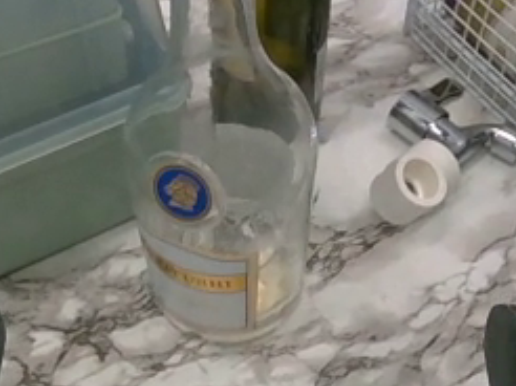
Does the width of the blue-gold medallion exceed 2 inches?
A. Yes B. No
B
